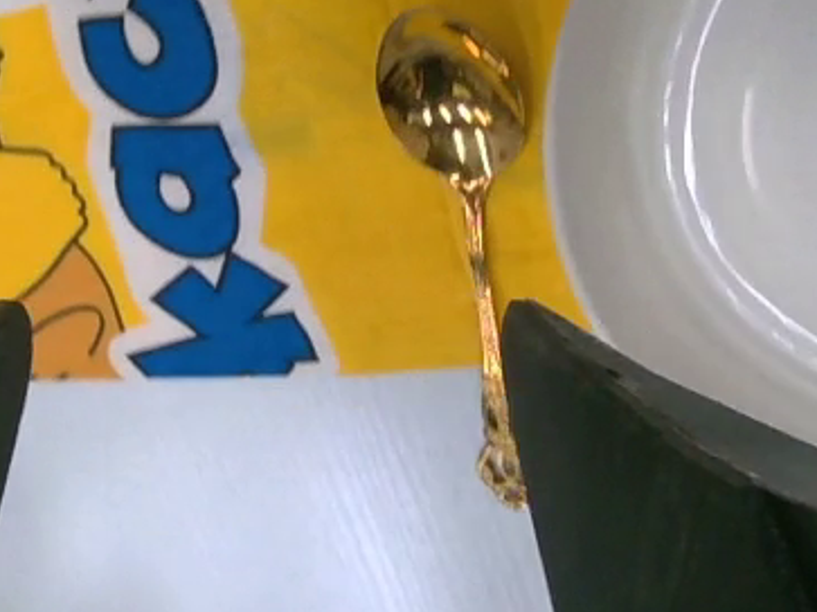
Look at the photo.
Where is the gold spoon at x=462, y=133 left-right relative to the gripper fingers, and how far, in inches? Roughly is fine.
Roughly 2 inches to the right.
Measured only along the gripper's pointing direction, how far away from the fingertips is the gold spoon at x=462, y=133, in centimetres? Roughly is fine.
About 6 centimetres, forward only.
